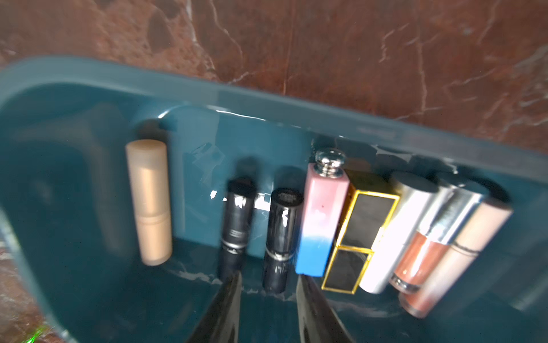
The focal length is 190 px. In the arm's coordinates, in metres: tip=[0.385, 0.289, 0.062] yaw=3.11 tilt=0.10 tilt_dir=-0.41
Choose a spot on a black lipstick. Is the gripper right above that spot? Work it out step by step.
Black lipstick: at (280, 238)
Where the gripper would land: (274, 238)
Offset right in the image ≈ 0.004 m
Offset up in the image ≈ 0.001 m
Image right, in the arm's axes = (cos(yaw), sin(yaw)) = (cos(3.11), sin(3.11)) = (-1.000, 0.032)
Image up, in the arm's axes = (-sin(yaw), cos(yaw)) = (-0.032, -1.000)
Move = offset right × image right + offset up × image up = 0.004 × (-1.000, 0.032) + 0.001 × (-0.032, -1.000) = (-0.004, -0.001) m
New position = tip + move = (0.385, 0.289) + (-0.004, -0.001) = (0.381, 0.288) m
Distance to move = √((-0.004)² + (-0.001)²) = 0.004 m
Lined up (within 0.02 m)? 0.004 < 0.02, so yes
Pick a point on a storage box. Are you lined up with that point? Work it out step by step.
Storage box: at (267, 100)
Where the gripper would land: (274, 238)
Offset right in the image ≈ 0.000 m
Offset up in the image ≈ 0.081 m
Image right, in the arm's axes = (cos(yaw), sin(yaw)) = (cos(3.11), sin(3.11)) = (-1.000, 0.032)
Image up, in the arm's axes = (-sin(yaw), cos(yaw)) = (-0.032, -1.000)
Move = offset right × image right + offset up × image up = 0.000 × (-1.000, 0.032) + 0.081 × (-0.032, -1.000) = (-0.003, -0.081) m
New position = tip + move = (0.385, 0.289) + (-0.003, -0.081) = (0.382, 0.208) m
Distance to move = √((-0.003)² + (-0.081)²) = 0.081 m
Lined up (within 0.02 m)? 0.081 ≥ 0.02, so no
